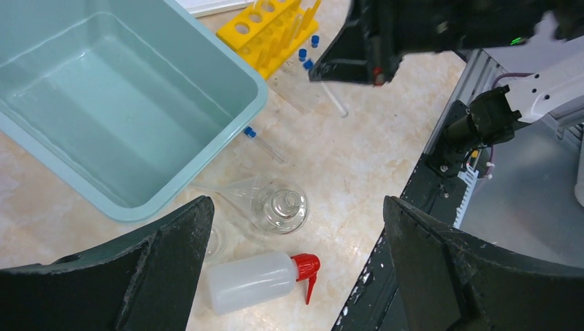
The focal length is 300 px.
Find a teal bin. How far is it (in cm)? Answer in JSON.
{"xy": [130, 94], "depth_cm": 43.2}
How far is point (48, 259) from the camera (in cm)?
34.5
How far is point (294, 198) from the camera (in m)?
0.405
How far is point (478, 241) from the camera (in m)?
0.090
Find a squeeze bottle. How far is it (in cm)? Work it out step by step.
Position in the image: (250, 281)
Edge pixels: (208, 288), (315, 275)
Apparent size = sqrt((315 - 208)**2 + (288 - 275)**2) = 108 px
Physical size ~ 14.3 cm
Depth = focal length * physical size / apparent size = 300 * 14.3 / 108 = 39.7 cm
